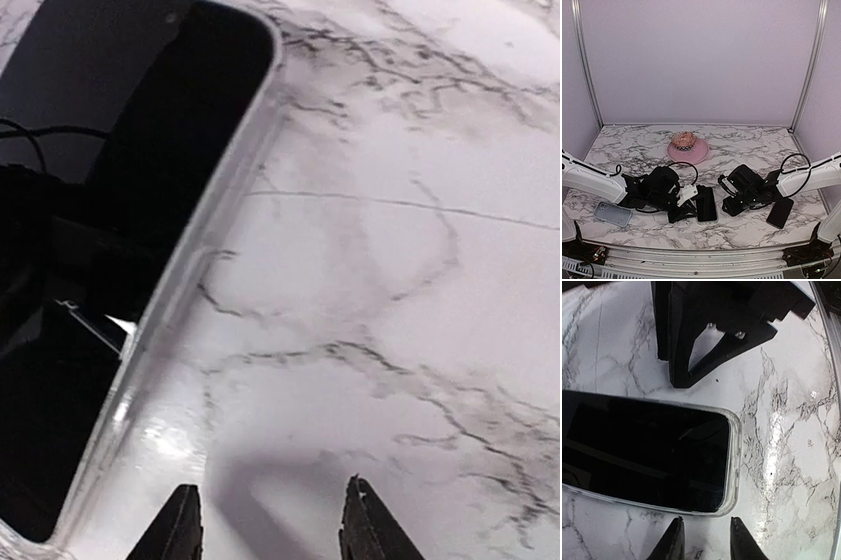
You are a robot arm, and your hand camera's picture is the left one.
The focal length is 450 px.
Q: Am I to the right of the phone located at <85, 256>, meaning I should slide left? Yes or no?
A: yes
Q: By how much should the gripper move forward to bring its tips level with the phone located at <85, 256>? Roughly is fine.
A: 0.02 metres in the pointing direction.
